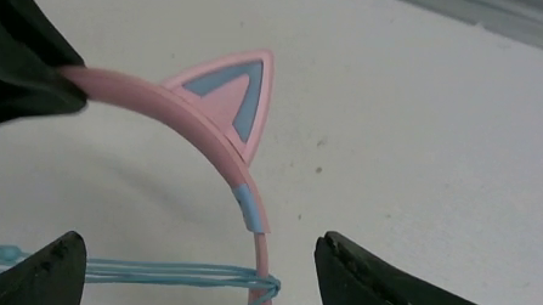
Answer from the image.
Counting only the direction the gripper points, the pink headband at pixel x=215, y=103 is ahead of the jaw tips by 0.078 m.
